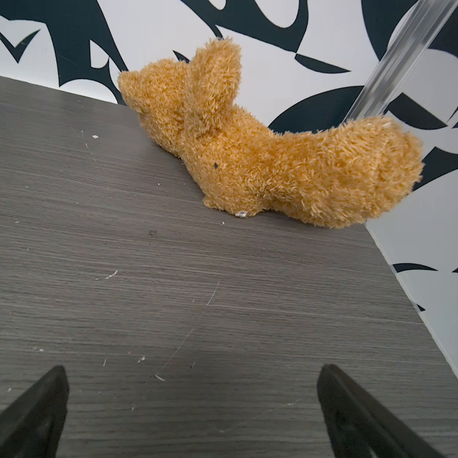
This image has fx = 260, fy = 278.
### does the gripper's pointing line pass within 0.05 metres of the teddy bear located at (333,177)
no

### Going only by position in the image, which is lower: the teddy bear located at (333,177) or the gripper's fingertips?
the gripper's fingertips

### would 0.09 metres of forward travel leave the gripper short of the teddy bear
yes

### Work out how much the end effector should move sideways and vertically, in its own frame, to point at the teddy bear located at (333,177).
0.103 metres to the right, 0.036 metres up

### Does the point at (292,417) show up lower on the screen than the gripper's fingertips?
yes

